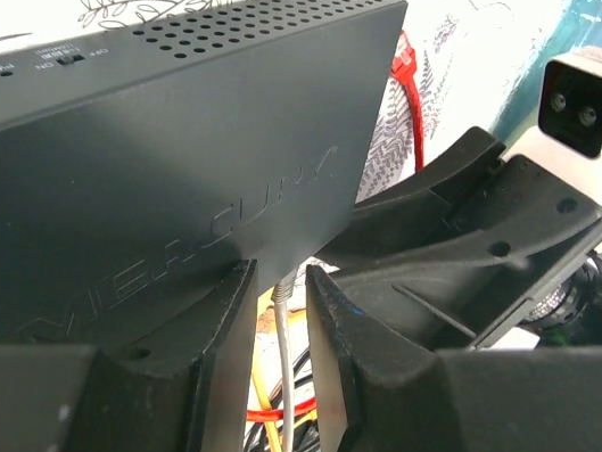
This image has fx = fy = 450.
what depth is the spot at 40,47 at
1. 5.5 inches 2. 3.3 inches 3. 2.0 inches 4. 1.2 inches

2

what depth is the spot at 504,171 at
1. 8.9 inches 2. 17.6 inches

1

what depth is the spot at 240,71 at
1. 8.5 inches 2. 3.9 inches 3. 18.3 inches 4. 39.4 inches

2

what depth is the spot at 344,285 at
1. 4.4 inches 2. 7.0 inches

2

